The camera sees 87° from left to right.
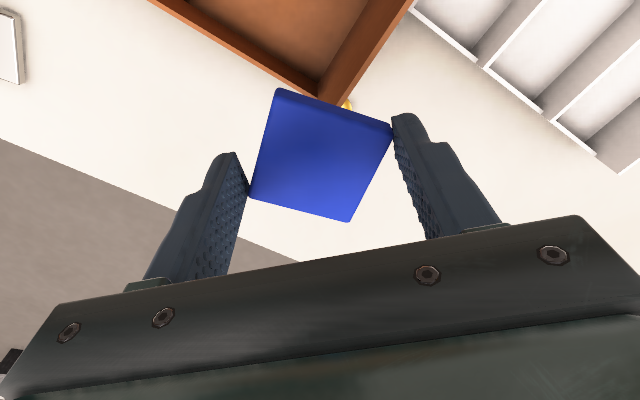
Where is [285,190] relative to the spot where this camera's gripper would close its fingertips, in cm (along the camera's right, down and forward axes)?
(-1.3, 1.7, -0.2)

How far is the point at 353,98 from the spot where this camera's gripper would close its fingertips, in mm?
145

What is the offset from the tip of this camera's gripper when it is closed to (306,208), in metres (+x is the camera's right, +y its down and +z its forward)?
(-0.004, 0.025, 0.004)

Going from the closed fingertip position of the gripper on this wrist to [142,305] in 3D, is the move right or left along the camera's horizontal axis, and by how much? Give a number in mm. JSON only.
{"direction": "left", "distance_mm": 35}

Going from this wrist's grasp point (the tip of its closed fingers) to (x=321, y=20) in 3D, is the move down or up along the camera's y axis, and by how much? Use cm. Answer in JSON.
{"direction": "up", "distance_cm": 10.7}

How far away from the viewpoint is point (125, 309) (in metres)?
0.069

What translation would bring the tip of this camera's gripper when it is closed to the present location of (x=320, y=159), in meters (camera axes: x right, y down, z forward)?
(0.002, 0.004, -0.012)

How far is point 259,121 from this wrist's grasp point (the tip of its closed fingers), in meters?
0.154

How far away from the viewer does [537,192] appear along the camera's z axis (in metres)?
0.338

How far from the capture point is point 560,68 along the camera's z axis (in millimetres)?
262

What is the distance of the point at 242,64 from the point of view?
26.1 cm

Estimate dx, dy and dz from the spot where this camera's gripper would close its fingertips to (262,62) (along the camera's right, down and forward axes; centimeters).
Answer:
(-3.8, -7.3, 8.0)

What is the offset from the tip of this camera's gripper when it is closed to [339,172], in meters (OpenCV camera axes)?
(0.010, 0.009, -0.008)

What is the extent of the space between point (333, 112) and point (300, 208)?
1.87 inches

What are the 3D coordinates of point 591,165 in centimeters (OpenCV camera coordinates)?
(25.7, -3.3, 31.9)

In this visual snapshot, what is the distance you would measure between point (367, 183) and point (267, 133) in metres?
0.048

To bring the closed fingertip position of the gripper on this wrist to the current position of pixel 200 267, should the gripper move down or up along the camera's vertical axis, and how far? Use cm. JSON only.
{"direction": "down", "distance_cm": 4.1}

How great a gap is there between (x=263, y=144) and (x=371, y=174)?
0.154 feet

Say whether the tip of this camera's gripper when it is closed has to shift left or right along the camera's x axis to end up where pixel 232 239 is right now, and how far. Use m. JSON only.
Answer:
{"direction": "left", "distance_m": 0.031}

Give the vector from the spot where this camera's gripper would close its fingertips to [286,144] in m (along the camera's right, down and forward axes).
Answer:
(-0.012, -0.001, -0.016)
